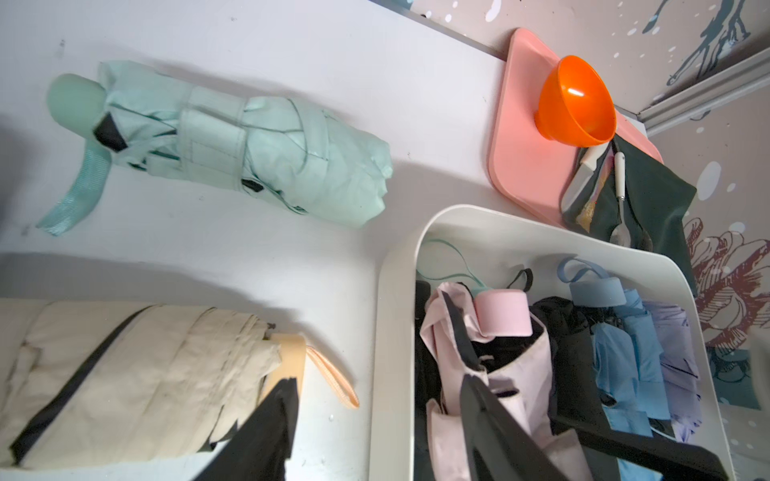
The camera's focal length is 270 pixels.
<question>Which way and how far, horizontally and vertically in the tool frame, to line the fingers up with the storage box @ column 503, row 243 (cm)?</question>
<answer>12.2 to the right, 3.9 down</answer>
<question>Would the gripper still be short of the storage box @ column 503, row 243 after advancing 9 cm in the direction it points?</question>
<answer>Yep.</answer>
